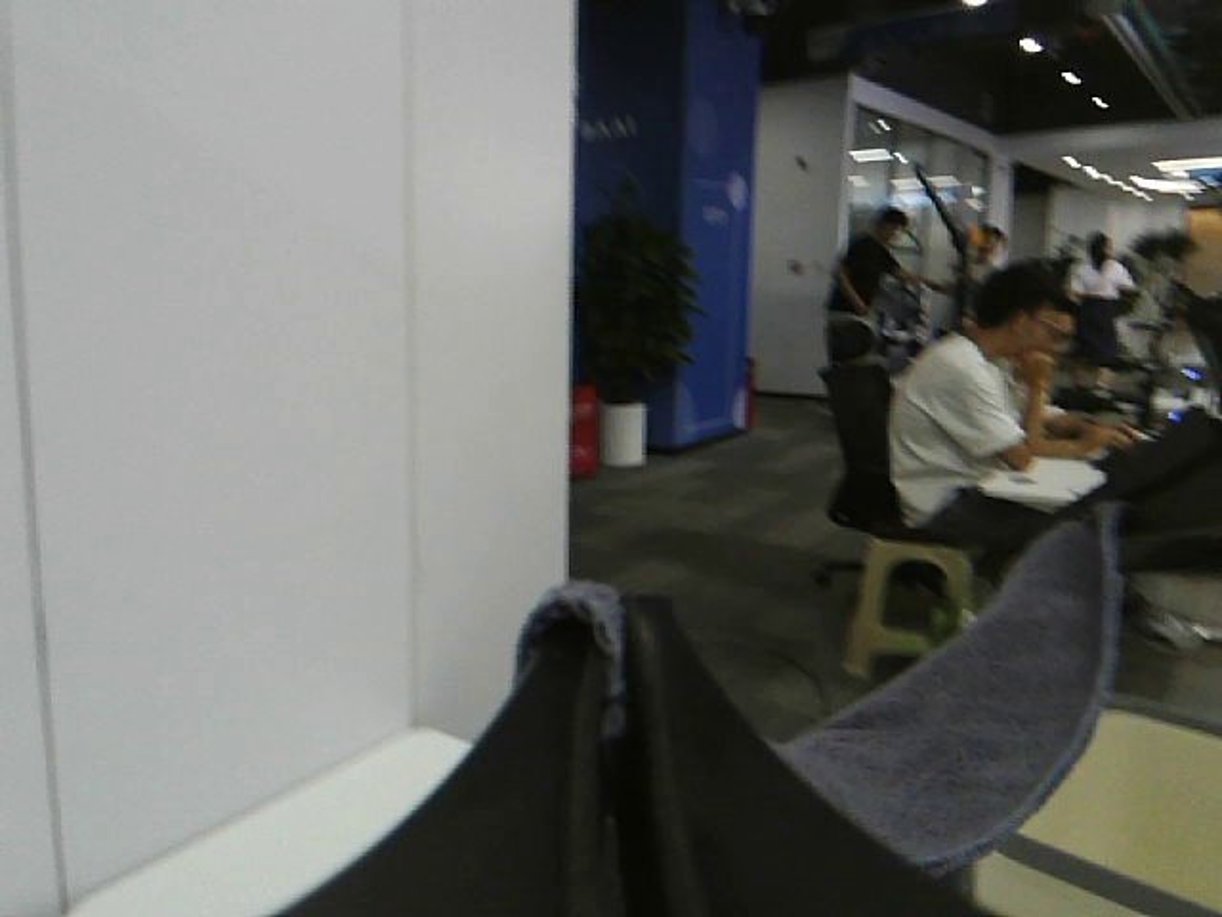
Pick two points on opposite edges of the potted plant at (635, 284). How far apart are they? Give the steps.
Real span ≈ 165.6 cm
Edges: (630, 185), (645, 437)
Span in the image = √((645 − 630)² + (437 − 185)²) = 252 px
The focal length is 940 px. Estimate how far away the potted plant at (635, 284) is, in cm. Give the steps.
Distance = focal length × real span / span in the image = 940 × 165.6 / 252 = 617.7 cm
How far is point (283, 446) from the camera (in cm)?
97.7
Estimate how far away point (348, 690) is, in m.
1.083
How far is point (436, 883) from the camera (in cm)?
6.2
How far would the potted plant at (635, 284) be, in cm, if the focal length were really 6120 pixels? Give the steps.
Distance = focal length × real span / span in the image = 6120 × 165.6 / 252 = 4021.7 cm
